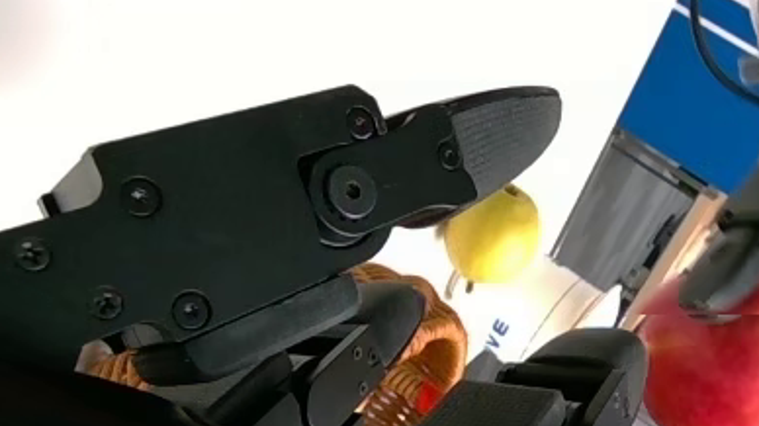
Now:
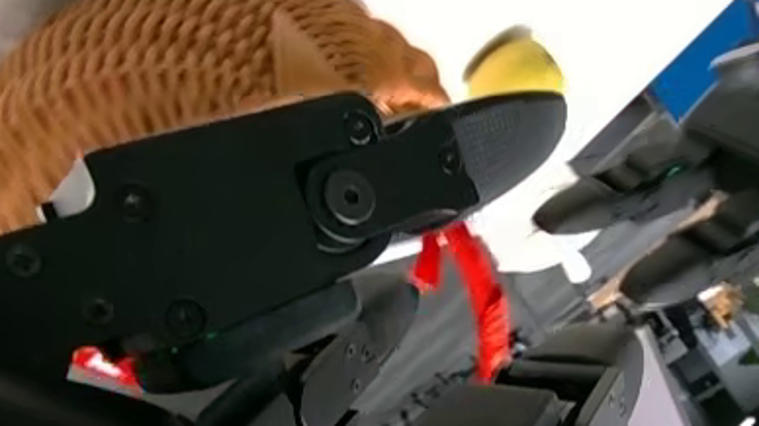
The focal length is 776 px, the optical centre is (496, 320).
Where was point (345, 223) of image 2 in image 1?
on the gripper
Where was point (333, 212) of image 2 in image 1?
on the gripper
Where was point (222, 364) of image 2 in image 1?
on the gripper
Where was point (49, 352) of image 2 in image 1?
on the gripper
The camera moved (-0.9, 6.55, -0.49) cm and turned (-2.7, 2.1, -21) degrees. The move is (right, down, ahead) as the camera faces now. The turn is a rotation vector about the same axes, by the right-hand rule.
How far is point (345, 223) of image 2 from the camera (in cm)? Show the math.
In image 1: it moves with the camera, so can't triangulate
Estimated depth: about 8.6 cm
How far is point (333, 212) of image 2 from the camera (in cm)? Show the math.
In image 1: it moves with the camera, so can't triangulate
Estimated depth: about 8.4 cm
